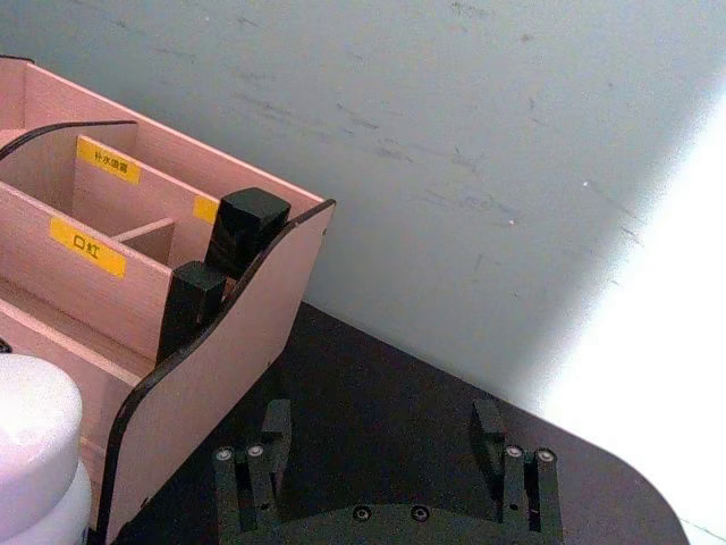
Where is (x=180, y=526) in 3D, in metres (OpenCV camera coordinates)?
(-0.092, 0.130, 0.227)

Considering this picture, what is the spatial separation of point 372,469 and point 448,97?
291mm

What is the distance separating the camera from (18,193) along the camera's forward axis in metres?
0.242

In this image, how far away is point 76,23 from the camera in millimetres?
425

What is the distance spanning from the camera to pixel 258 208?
0.764 ft

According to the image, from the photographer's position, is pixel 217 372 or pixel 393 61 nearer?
pixel 217 372

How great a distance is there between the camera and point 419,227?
0.410m

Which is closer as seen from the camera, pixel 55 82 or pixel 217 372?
pixel 217 372

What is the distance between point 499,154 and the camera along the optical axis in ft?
1.216

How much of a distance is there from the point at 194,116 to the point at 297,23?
134 mm

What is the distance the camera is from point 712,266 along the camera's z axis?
36.1cm

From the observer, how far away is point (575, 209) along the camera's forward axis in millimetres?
371

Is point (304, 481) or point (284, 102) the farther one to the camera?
point (284, 102)

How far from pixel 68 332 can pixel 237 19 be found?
0.293 metres

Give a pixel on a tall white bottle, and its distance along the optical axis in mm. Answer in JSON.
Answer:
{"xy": [34, 444], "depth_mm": 91}

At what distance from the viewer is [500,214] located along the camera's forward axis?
0.388 m

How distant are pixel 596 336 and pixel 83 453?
399 millimetres

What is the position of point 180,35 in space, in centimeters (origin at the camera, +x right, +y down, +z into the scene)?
(-16.3, -21.6, 40.2)
